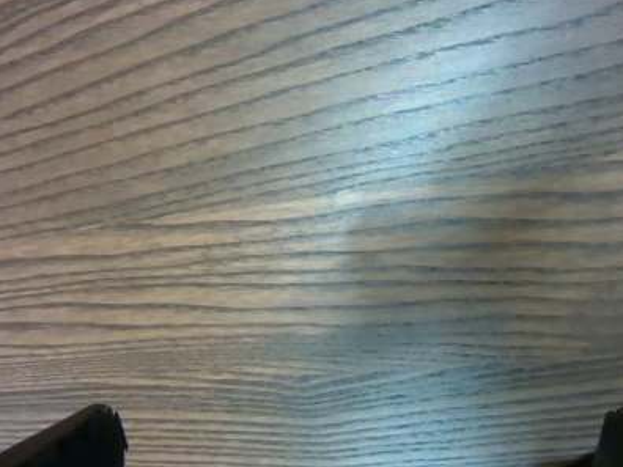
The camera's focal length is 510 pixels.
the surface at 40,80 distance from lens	22.7 centimeters
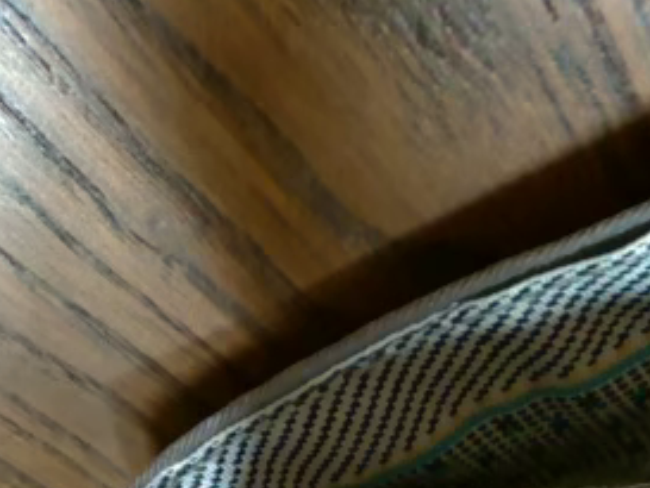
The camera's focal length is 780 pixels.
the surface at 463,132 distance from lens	7.5 centimeters
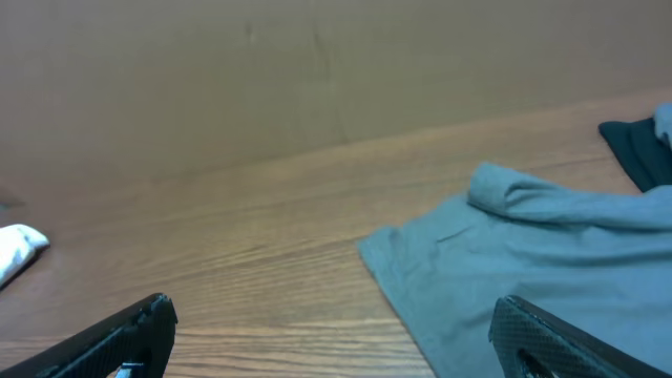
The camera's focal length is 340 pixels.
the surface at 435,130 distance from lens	58.6 centimeters
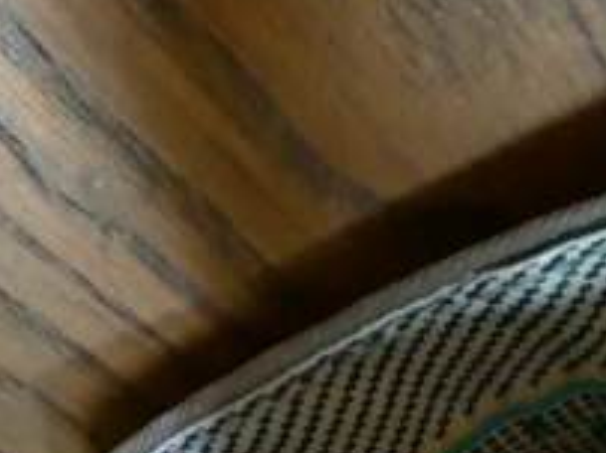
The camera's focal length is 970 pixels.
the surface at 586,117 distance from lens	7.8 centimeters
